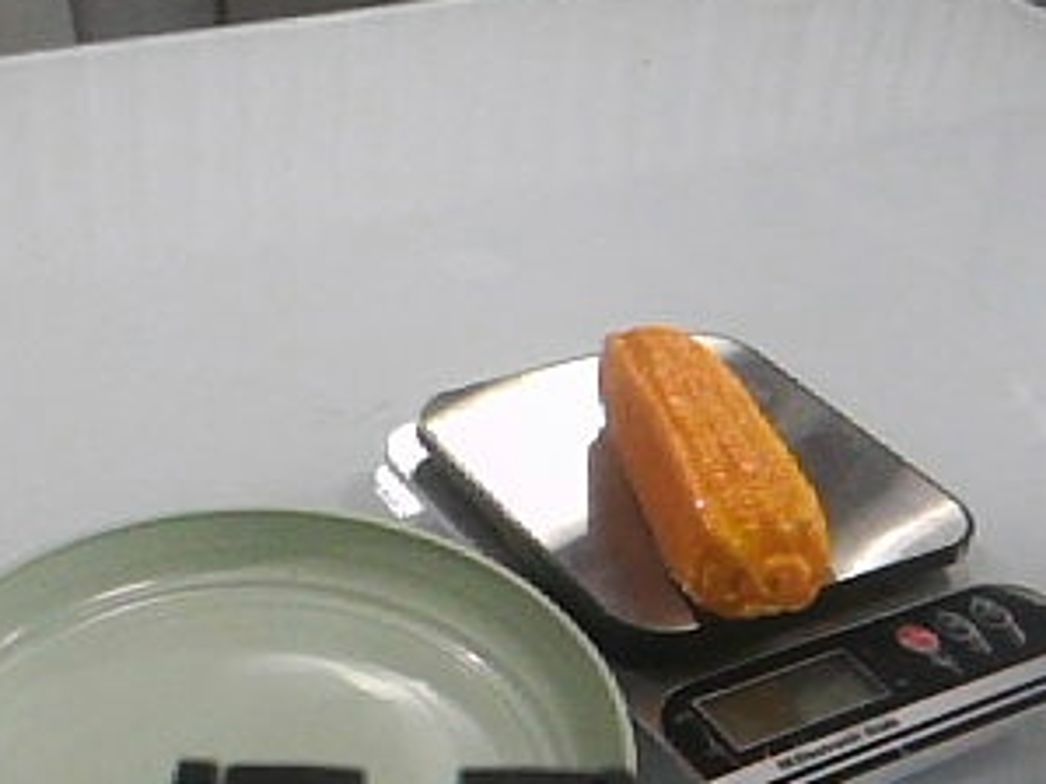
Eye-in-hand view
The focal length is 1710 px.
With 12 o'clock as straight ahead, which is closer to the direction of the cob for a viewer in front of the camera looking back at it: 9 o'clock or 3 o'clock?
9 o'clock
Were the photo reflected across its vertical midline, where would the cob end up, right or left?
Left
